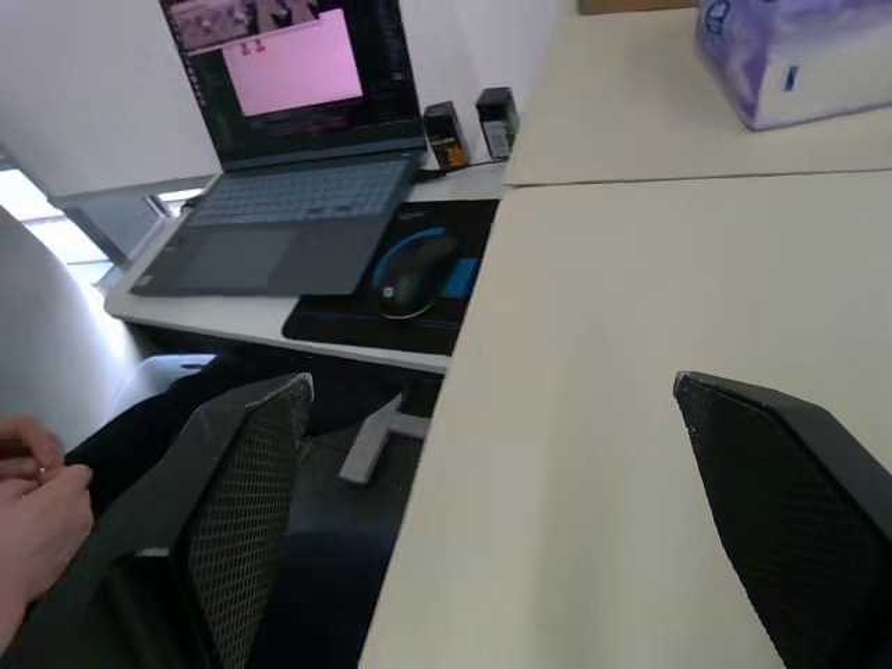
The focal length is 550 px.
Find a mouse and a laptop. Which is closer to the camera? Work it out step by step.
Mouse: pixel (420, 268), depth: about 50.4 cm
Laptop: pixel (304, 84), depth: about 68.5 cm
Depths: 50.4 < 68.5
Closer: mouse
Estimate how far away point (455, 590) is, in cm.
20.8
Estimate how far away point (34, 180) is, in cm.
104.8
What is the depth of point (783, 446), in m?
0.072
